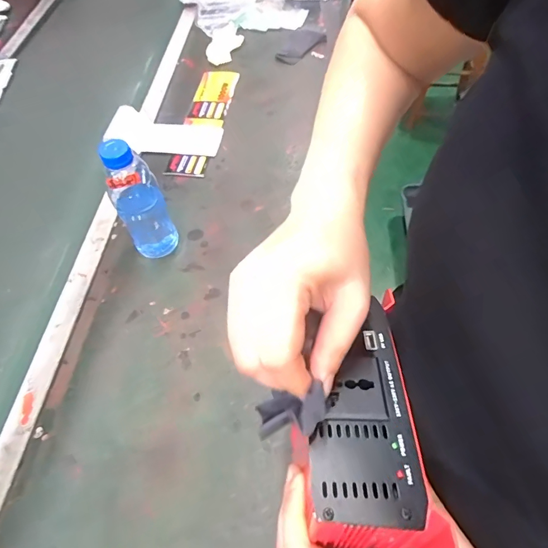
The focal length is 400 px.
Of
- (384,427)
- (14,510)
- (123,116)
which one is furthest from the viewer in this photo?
(123,116)

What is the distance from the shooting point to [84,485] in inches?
19.49

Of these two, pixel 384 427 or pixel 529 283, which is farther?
pixel 384 427

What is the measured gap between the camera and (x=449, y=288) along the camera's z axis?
0.193 meters

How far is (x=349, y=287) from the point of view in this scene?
0.227 m

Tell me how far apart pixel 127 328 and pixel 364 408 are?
460mm

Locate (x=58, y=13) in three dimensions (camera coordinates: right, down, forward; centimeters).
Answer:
(-59.7, -72.2, 111.9)

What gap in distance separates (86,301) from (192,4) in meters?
0.860

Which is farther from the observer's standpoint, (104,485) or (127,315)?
(127,315)

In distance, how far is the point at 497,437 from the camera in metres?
0.176

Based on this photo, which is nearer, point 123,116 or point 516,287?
point 516,287

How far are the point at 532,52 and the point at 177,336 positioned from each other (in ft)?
1.747

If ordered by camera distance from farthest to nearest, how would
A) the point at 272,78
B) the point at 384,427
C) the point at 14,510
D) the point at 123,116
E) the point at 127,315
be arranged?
the point at 272,78
the point at 123,116
the point at 127,315
the point at 14,510
the point at 384,427

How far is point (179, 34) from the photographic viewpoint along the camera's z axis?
1.034 m

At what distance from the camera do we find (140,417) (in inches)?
21.27

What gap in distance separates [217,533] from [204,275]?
352mm

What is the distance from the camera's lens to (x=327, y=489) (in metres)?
0.203

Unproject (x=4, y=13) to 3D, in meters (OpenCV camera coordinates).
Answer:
(-0.684, -0.661, 1.025)

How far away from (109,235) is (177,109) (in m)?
0.341

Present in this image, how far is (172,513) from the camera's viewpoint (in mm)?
477

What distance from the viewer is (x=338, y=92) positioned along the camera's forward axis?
318 mm

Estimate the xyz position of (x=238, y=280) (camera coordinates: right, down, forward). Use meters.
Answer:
(-0.020, 0.004, 0.233)

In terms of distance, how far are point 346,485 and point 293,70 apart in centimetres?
93.6
